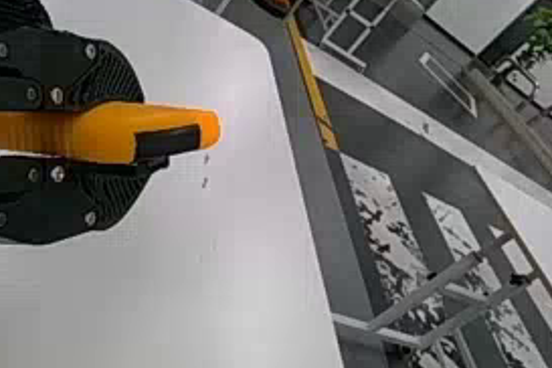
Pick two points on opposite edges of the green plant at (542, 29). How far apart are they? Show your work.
Actual span: about 80.3 cm
Edges: (538, 11), (549, 60)
Span in the image = sqrt((549 - 538)^2 + (60 - 11)^2) = 50 px
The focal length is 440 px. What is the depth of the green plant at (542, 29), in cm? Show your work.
Distance from the camera = focal length * actual span / span in the image = 440 * 80.3 / 50 = 706.6 cm
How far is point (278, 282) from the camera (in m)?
0.42
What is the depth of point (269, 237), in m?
0.46
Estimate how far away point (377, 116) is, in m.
3.24
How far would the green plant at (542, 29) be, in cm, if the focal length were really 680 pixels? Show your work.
Distance from the camera = focal length * actual span / span in the image = 680 * 80.3 / 50 = 1092.1 cm
